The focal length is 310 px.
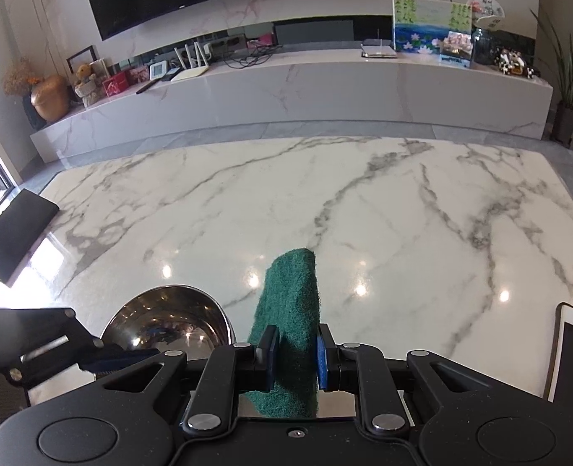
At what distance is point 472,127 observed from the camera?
1.30 m

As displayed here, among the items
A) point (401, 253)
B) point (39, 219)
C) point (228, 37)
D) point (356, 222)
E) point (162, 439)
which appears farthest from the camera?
point (228, 37)

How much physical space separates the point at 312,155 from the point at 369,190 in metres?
0.13

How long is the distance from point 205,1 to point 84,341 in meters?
1.80

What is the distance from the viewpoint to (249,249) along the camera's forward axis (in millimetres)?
388

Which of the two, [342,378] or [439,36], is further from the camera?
[439,36]

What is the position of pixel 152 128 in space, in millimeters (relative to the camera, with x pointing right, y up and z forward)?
(-808, 639, 1707)

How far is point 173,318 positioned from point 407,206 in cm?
31.5

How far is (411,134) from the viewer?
1323 mm

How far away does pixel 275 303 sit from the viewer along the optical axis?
0.15 metres

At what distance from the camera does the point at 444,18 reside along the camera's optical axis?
44.41 inches

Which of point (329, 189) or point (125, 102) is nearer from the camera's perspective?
point (329, 189)

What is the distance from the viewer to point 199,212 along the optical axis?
459mm

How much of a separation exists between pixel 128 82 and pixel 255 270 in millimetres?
2033

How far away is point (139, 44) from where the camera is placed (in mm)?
1559

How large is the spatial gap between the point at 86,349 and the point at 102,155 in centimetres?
206.9

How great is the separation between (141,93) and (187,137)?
15.77 inches

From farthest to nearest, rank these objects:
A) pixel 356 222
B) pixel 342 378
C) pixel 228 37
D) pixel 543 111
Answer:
1. pixel 228 37
2. pixel 543 111
3. pixel 356 222
4. pixel 342 378

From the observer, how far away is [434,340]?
0.868 feet

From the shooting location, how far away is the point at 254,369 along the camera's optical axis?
0.09m

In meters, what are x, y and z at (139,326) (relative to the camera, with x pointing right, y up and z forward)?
(-0.130, -0.080, 0.247)

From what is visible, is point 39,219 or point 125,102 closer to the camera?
point 39,219

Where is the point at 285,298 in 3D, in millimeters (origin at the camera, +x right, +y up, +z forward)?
(0, -31, 146)
